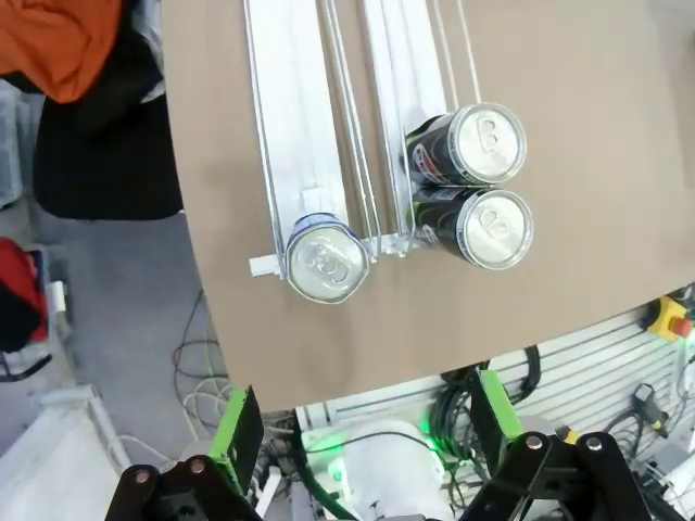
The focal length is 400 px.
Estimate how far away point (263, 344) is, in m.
0.41
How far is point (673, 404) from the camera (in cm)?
69.4
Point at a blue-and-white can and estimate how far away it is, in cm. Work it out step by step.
Location: (327, 255)
Opposite edges: (294, 287), (351, 231)
Apparent size = sqrt((351 - 294)**2 + (287 - 231)**2) = 80 px
True size ~ 5.0 cm
Depth = focal length * true size / apparent size = 400 * 5.0 / 80 = 25.0 cm
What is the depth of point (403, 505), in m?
0.44
